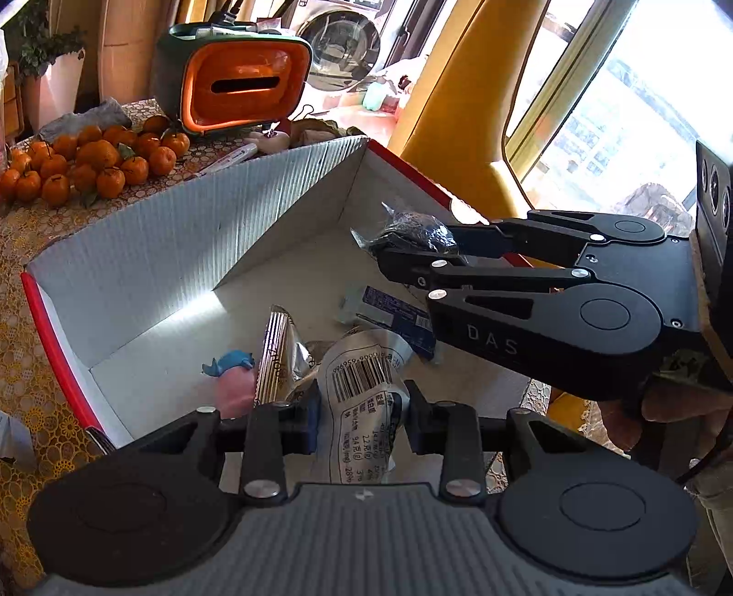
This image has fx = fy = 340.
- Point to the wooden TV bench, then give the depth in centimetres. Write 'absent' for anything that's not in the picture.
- absent
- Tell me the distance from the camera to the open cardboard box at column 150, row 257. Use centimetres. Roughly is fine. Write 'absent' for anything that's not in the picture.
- 18 cm
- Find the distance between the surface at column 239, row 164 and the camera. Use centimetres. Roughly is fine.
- 19 cm
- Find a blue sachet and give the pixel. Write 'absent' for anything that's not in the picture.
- column 393, row 316
